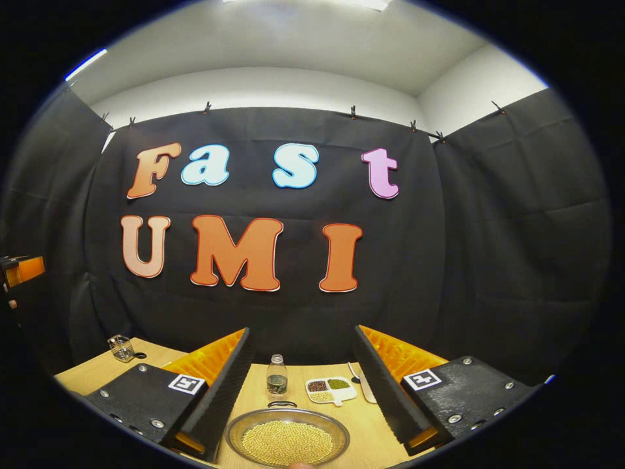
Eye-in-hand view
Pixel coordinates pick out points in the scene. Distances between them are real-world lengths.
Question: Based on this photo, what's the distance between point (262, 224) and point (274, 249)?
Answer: approx 11.7 cm

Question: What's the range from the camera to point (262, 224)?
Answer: Estimated at 75.8 cm.

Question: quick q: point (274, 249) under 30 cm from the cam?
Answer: no

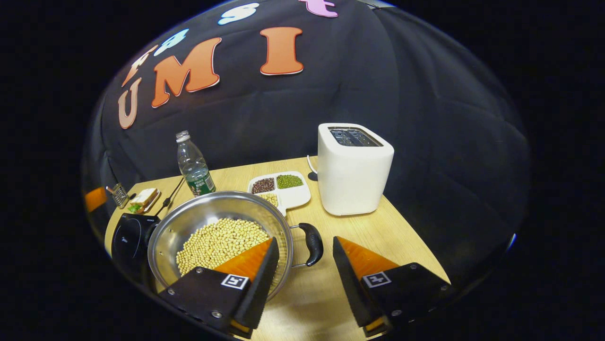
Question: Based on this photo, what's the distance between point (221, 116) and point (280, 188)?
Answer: approx 37.8 cm

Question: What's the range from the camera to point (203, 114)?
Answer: Estimated at 42.5 cm.

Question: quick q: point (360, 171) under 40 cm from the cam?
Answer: yes

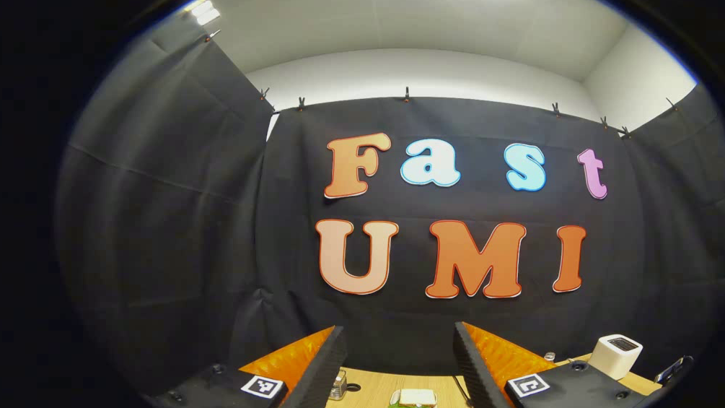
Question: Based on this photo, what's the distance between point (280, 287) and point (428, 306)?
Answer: approx 61.0 cm

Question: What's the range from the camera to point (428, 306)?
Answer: Estimated at 70.9 cm.

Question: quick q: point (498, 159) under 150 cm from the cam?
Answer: yes

